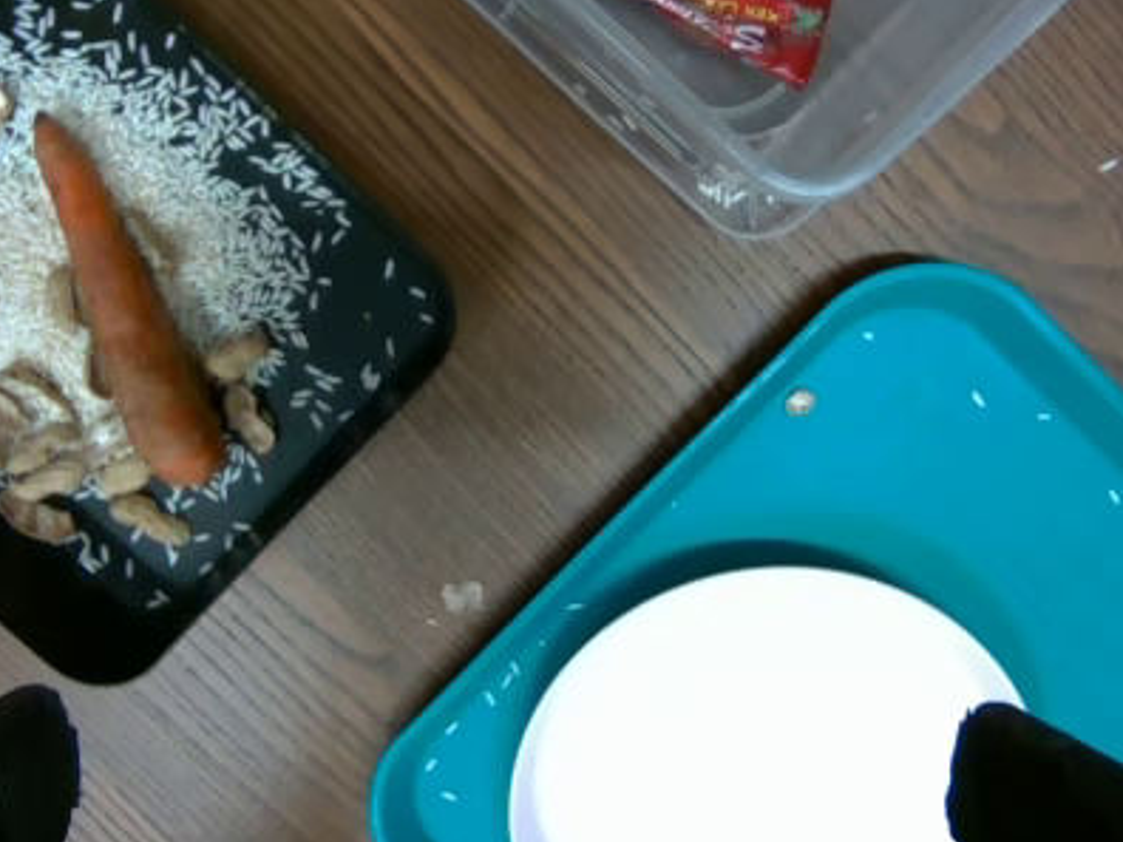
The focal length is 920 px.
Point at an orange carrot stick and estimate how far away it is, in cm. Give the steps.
Pixel: (151, 378)
Edge pixels: (36, 119), (201, 484)
Apparent size = √((201 − 36)² + (484 − 119)²) = 401 px
Actual size ≈ 13.3 cm
Distance from the camera = focal length × actual size / apparent size = 920 × 13.3 / 401 = 30.5 cm
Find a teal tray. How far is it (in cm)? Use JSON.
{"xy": [976, 480], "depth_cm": 31.8}
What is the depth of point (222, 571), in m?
0.336
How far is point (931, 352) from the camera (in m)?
0.310
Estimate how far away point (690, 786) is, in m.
0.336
